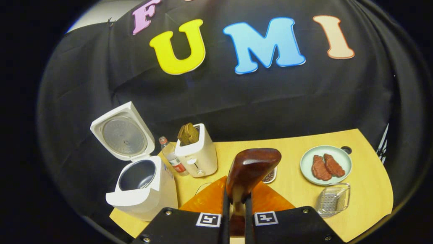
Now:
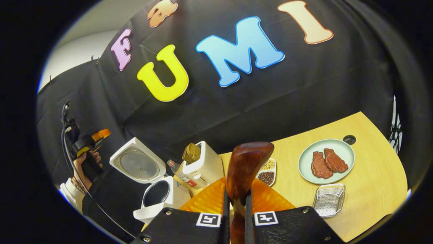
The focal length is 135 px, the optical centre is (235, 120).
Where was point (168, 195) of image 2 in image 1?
[153, 180]
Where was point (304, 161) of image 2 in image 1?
[305, 162]
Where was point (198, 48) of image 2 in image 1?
[225, 30]
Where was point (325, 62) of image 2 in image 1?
[338, 77]
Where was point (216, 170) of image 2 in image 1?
[211, 157]
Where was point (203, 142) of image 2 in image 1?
[201, 125]
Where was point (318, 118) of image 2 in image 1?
[317, 126]
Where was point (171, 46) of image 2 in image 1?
[199, 21]
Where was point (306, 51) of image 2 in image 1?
[325, 63]
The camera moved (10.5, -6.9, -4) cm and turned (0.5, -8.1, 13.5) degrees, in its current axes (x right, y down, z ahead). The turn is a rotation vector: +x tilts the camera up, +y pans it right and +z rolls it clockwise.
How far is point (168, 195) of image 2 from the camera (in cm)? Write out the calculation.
Match in image 1: (153, 180)
Lens distortion: too large to triangulate
Depth ≈ 40.6 cm
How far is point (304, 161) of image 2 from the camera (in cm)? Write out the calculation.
Match in image 1: (305, 162)
Lens distortion: too large to triangulate
Depth ≈ 44.5 cm
